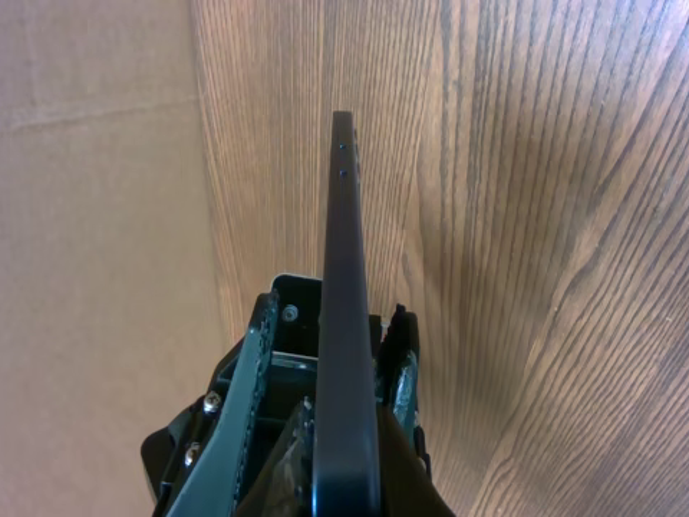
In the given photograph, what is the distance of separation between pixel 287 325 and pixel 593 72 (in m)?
0.208

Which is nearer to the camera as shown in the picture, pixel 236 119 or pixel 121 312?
pixel 236 119

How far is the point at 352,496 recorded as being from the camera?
0.061m

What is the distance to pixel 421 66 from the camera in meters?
0.304

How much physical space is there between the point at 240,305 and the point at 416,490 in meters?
0.540

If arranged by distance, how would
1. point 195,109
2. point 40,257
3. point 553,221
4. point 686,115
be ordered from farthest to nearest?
point 195,109
point 40,257
point 553,221
point 686,115

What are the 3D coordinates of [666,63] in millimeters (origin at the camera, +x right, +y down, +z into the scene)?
(159, -96, 221)

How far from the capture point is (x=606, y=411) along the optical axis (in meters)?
0.318

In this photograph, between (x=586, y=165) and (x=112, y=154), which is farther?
(x=112, y=154)

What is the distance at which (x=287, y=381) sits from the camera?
201 millimetres

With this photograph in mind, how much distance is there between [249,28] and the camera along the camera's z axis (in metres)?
0.389

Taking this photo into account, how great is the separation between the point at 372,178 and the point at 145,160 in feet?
0.760

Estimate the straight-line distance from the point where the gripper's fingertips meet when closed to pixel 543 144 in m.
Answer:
0.238

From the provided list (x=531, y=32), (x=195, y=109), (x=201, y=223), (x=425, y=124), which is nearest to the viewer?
(x=531, y=32)

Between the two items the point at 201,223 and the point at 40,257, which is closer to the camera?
the point at 40,257

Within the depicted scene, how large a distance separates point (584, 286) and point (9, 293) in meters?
0.456

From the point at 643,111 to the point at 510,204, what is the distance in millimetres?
92

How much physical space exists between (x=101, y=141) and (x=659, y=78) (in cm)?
41.6

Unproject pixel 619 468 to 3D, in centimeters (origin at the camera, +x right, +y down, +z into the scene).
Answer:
(20.0, 15.3, 32.9)

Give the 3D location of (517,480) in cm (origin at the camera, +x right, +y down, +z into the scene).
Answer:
(15.0, 19.2, 39.8)

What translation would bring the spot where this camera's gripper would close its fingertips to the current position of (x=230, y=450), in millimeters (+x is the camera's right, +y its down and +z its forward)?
(-36, 21, 40)

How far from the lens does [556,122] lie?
0.265m

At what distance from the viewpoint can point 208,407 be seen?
0.183 m

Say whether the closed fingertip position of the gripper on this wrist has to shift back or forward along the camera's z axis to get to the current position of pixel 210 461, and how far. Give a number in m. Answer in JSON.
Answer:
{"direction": "forward", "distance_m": 0.041}

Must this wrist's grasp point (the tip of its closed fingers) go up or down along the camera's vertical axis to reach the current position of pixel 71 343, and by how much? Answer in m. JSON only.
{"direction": "down", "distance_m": 0.051}

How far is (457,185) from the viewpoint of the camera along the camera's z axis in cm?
32.3

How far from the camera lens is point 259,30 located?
38.2 cm
